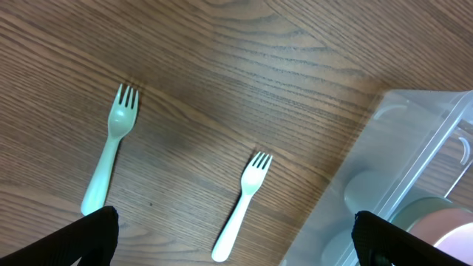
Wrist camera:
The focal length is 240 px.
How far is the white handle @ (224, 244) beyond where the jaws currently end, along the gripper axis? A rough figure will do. 14 cm along the approach axis.
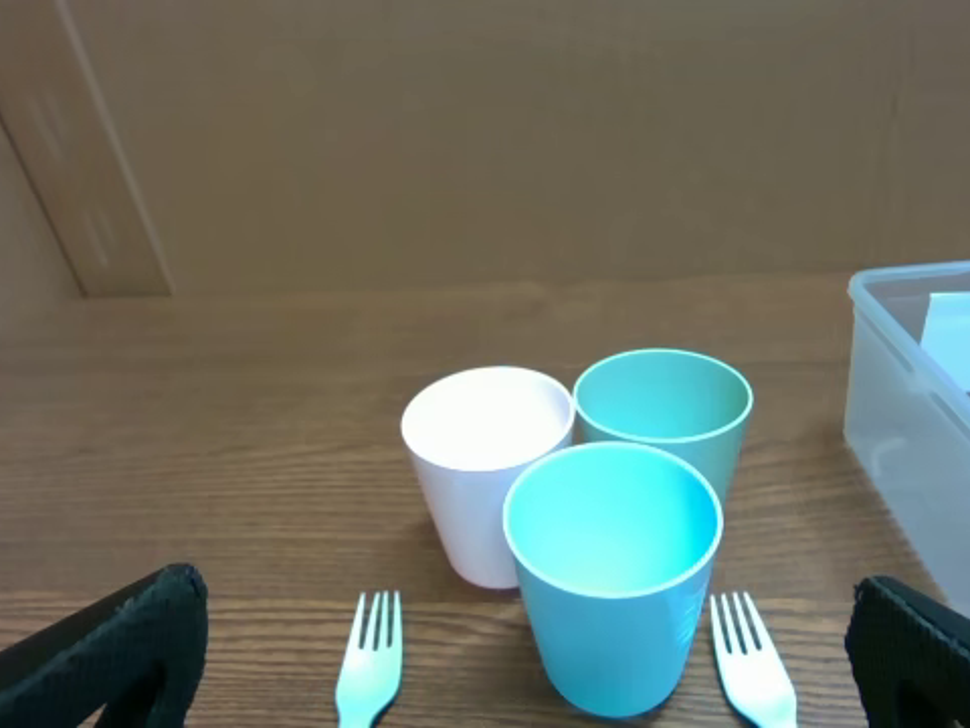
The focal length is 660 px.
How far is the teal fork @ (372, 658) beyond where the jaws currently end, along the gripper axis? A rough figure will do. 12 cm along the approach axis.
